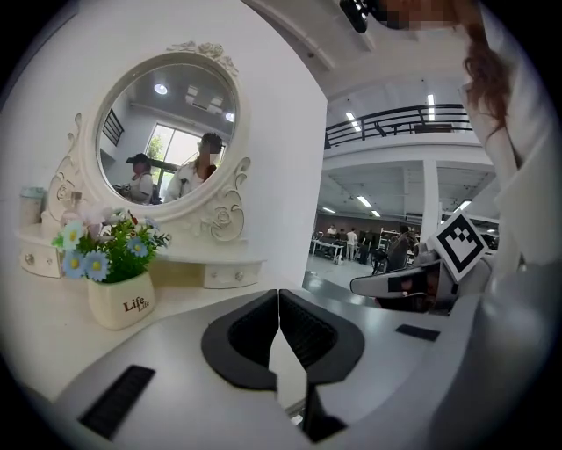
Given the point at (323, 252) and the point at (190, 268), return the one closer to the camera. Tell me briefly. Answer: The point at (190, 268) is the nearer one.
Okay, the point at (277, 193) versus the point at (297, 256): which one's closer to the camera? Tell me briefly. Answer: I'd say the point at (277, 193).
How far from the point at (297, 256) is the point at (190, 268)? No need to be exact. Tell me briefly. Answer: Around 54 cm.
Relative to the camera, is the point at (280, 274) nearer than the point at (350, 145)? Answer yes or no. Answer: yes
